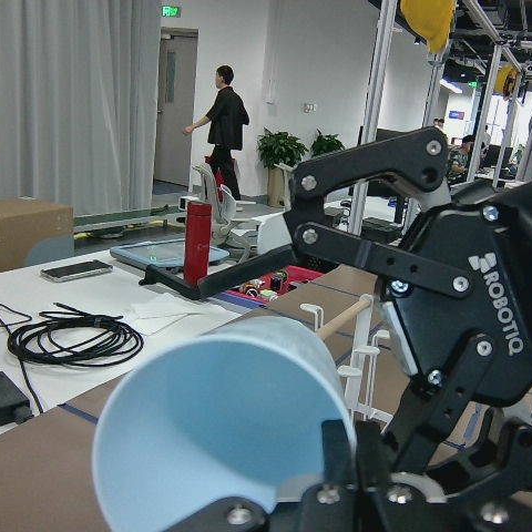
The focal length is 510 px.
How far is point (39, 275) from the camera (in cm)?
129.7
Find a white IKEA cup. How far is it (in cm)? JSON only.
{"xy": [216, 420], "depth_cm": 20.8}
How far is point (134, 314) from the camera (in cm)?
114.1
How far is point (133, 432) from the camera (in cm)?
16.7
